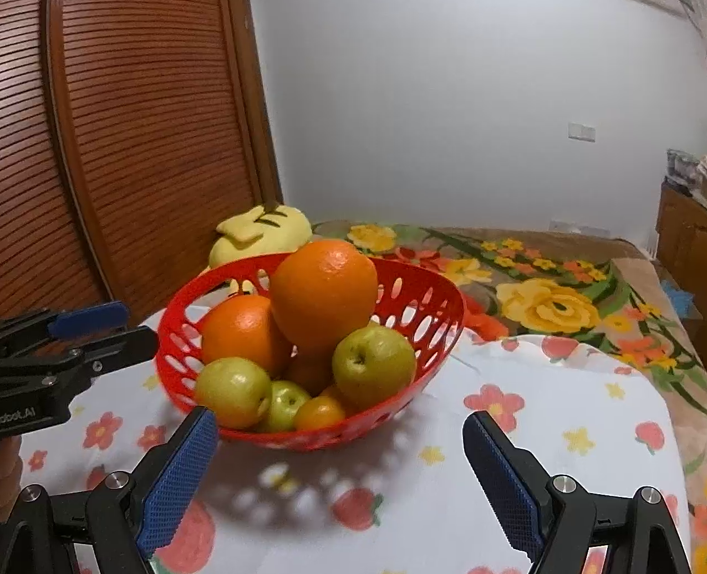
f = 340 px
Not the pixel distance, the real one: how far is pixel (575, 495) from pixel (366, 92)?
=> 2154 millimeters
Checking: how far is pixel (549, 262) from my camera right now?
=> 1057 millimeters
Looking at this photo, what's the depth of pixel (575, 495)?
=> 59 millimeters
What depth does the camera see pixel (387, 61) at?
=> 1682 millimeters
